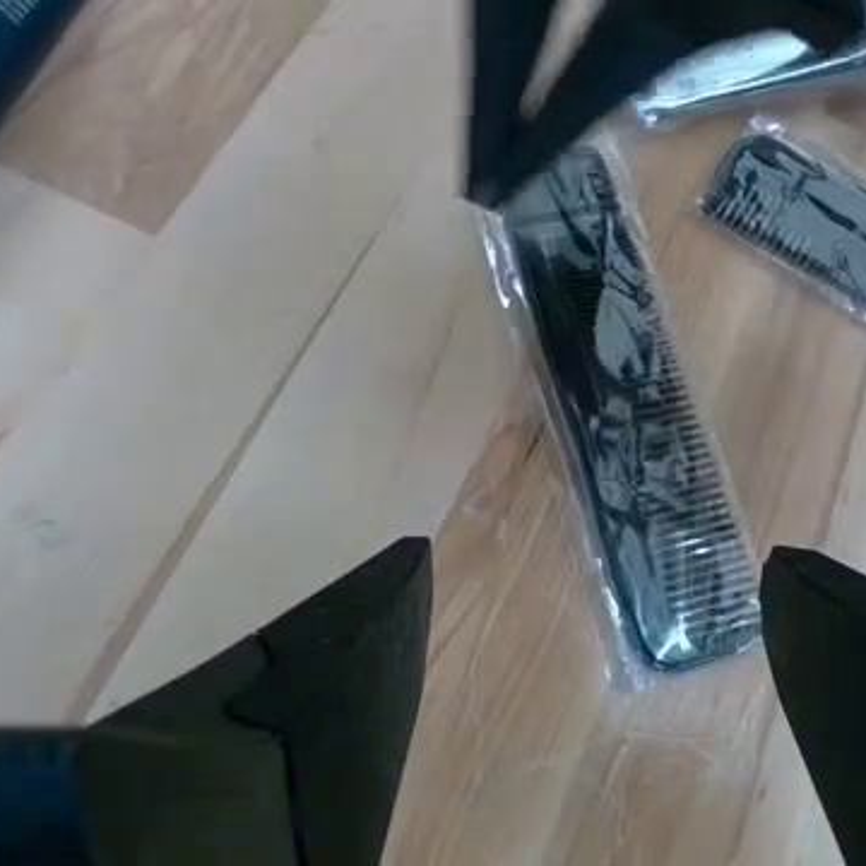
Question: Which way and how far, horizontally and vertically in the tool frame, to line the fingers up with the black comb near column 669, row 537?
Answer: right: 2.1 centimeters, down: 2.3 centimeters

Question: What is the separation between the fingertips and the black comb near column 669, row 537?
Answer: roughly 6.1 centimeters

